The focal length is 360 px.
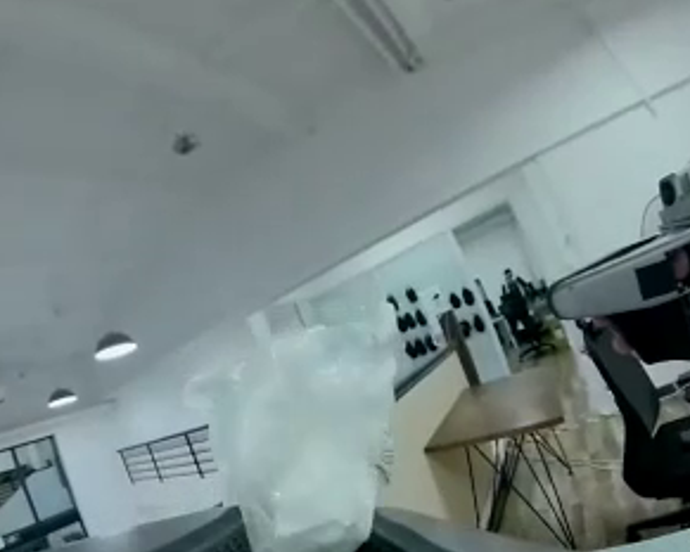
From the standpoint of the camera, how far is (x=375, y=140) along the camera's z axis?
3.403 m

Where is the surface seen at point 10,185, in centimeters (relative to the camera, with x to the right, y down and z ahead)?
(-282.6, -90.5, 231.8)

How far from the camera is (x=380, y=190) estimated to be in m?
3.408

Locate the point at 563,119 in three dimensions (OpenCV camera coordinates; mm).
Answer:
(1787, -1309, 2707)

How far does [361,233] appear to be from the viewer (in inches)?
137.86

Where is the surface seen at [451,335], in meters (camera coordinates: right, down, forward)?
(0.965, 0.515, 3.159)

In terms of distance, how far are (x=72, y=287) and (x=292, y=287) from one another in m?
3.069

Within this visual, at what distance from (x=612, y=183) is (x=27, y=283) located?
19.883 feet

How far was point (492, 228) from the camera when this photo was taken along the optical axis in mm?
5315

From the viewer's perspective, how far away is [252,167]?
400.8 cm

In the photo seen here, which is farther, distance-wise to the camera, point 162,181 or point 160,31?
point 162,181

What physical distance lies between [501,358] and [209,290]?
4.074 m

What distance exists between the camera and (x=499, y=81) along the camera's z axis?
2.899 m

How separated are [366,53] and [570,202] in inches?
84.76

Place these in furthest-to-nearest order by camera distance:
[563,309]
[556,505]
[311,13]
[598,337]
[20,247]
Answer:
[20,247] → [311,13] → [556,505] → [598,337] → [563,309]

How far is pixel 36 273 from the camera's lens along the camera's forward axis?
11.041ft

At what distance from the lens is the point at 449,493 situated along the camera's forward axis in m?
1.535

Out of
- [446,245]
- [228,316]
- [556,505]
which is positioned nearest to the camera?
[556,505]

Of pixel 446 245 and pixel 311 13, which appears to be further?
pixel 446 245

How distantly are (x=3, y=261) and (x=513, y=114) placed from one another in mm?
5189

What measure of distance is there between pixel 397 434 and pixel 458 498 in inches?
26.44

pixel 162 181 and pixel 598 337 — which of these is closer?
pixel 598 337

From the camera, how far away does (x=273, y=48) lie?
269.6 cm
